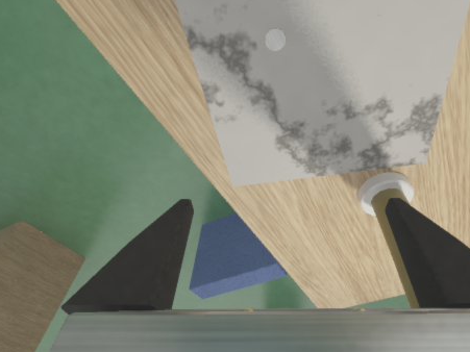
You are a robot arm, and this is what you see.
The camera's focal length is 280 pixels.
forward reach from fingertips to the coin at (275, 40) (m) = 0.261
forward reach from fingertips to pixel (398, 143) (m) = 0.263
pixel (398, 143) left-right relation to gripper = right
